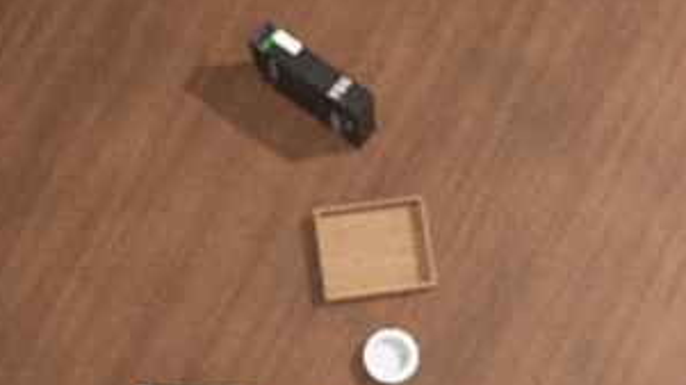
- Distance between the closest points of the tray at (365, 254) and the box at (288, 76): 4cm
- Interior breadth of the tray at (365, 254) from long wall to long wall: 5cm
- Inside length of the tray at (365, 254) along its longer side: 7cm
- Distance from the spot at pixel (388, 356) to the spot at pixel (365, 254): 7cm
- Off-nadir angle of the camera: 17°
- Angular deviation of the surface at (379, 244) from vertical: 90°
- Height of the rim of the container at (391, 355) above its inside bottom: 1cm
